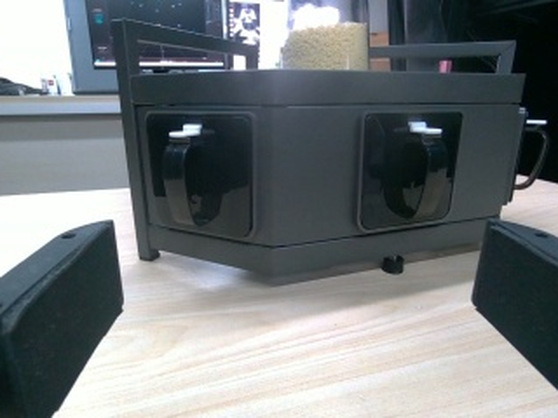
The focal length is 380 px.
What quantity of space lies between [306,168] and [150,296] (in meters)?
0.13

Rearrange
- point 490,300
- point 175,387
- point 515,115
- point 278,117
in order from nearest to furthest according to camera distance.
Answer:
point 490,300
point 175,387
point 278,117
point 515,115

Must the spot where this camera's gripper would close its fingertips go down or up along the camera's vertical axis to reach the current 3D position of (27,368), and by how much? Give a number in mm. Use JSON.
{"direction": "down", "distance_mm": 19}

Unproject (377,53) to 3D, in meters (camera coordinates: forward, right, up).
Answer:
(0.437, 0.112, 0.178)

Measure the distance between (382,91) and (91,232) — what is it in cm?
21.0

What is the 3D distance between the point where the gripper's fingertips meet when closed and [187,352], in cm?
11.0

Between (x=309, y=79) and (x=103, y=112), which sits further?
(x=103, y=112)

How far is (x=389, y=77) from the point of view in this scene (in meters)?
0.24

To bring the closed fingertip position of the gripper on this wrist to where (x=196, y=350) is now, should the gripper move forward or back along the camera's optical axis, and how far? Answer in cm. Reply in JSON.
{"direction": "forward", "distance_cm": 7.5}

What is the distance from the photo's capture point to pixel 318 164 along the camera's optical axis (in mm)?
240

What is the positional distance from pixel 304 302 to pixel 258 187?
7.8 cm

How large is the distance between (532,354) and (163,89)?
0.751 feet

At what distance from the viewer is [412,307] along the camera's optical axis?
23.7cm

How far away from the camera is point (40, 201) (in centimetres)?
45.9

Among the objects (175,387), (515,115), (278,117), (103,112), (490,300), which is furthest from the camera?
(103,112)

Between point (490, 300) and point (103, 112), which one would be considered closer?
point (490, 300)

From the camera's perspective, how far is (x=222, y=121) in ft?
0.74

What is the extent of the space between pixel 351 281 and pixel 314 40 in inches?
6.47

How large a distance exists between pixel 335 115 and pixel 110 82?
184.8 cm

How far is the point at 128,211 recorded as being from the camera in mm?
422

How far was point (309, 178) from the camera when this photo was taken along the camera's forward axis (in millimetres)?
240

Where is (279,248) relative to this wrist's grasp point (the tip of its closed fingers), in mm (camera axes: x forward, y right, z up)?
(131, -4, -19)

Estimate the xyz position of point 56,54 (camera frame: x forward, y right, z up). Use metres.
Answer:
(3.421, -2.092, 1.455)

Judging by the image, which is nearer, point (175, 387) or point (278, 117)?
point (175, 387)

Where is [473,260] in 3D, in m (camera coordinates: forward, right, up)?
(0.314, 0.157, -0.042)

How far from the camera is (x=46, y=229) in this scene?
0.36 metres

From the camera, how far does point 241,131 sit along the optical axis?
22.5 cm
